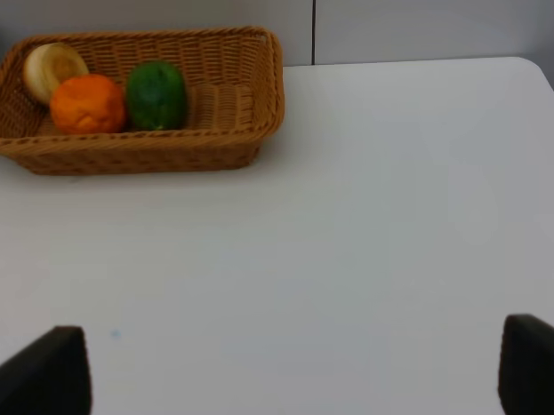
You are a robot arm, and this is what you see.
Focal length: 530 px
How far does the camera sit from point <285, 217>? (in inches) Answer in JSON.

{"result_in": 19.8}

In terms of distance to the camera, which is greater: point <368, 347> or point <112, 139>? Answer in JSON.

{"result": "point <112, 139>"}

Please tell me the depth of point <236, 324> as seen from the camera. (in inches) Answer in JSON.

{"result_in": 16.7}

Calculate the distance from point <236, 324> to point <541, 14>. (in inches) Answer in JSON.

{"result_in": 20.5}

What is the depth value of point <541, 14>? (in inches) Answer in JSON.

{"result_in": 25.3}

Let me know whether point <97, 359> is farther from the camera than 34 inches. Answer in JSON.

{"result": false}

